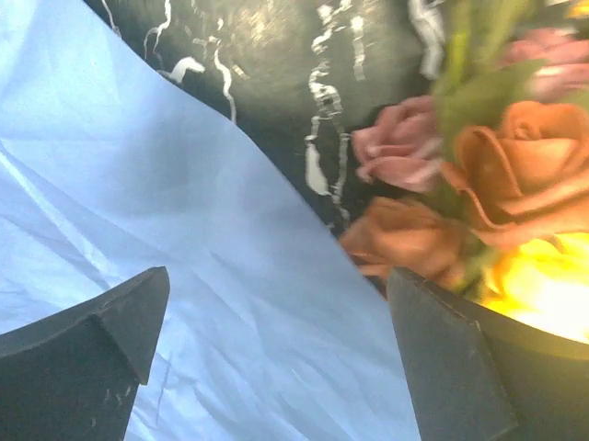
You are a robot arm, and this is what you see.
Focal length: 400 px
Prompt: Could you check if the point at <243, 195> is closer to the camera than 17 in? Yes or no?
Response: yes

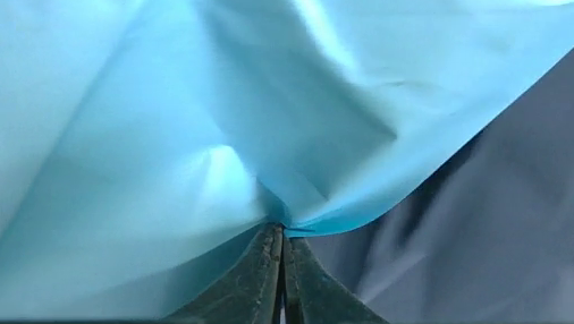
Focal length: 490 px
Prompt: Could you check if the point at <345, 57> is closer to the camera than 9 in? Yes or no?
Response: yes

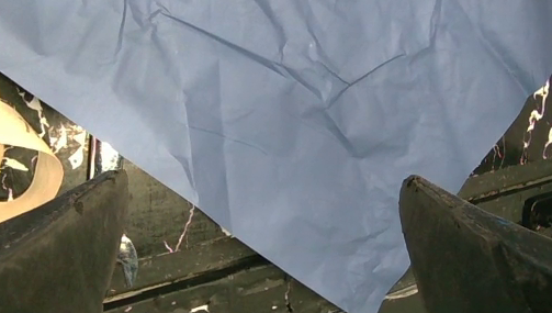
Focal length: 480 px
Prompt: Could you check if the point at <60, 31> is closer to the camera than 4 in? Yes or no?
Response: no

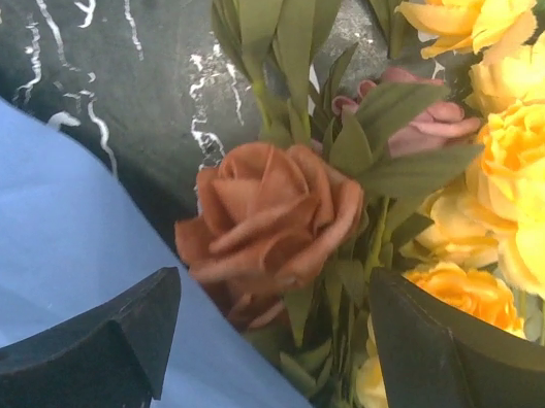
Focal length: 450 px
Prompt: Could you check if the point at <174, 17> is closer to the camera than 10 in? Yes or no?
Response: yes

